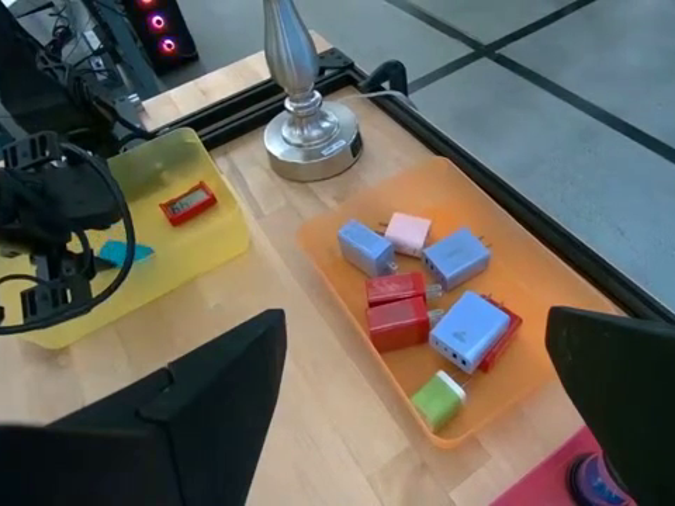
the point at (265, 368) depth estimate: 9.3 centimetres
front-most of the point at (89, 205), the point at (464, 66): the point at (89, 205)
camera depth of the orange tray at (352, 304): 47.7 centimetres
